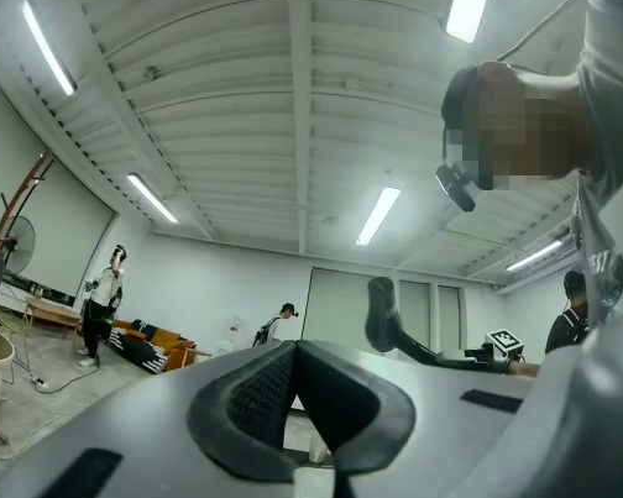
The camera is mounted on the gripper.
I need to know which is nearer the camera, pixel (132, 206) or pixel (381, 169).
A. pixel (381, 169)
B. pixel (132, 206)
=> A.
Find the distance between pixel (449, 244) and the camera.
A. 4.45 m
B. 2.79 m
=> B.
distance camera pixel (244, 125)
A. 1.49 m
B. 2.42 m
=> A.
What's the distance to pixel (260, 161) from the camera position?
A. 1.88 m
B. 4.00 m
C. 0.89 m
=> A.
How far away from the viewer does pixel (257, 227) sit?
A. 3.24 m
B. 5.60 m
=> A.
